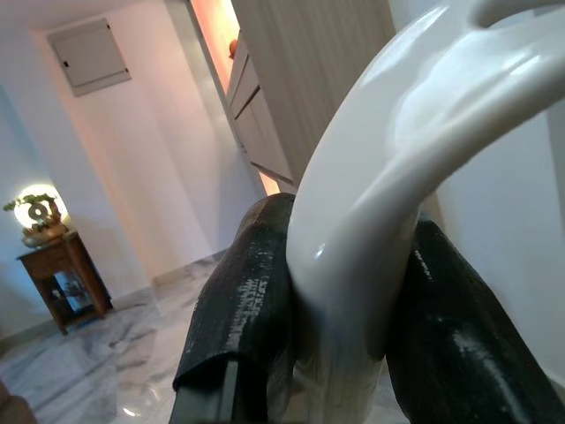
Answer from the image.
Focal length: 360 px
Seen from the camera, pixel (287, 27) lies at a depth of 95.7 cm.
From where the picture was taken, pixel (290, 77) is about 99.1 cm away.
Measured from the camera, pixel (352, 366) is 7.0 cm away.
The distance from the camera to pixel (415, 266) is 6.2 cm.
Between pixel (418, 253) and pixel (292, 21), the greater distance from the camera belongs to pixel (292, 21).
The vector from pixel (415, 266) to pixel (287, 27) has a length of 102.1 cm.
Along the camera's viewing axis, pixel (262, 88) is 99.5 cm out.
